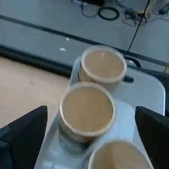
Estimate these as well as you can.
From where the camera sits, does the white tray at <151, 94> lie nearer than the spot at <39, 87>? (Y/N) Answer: Y.
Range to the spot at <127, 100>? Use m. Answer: About 0.283 m.
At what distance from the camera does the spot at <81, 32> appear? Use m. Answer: About 1.795 m.
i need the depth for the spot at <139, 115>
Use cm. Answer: About 10.2 cm.
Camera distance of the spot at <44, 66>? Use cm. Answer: About 30.8 cm.
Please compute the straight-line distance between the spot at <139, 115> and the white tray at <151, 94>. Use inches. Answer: About 6.1 in.
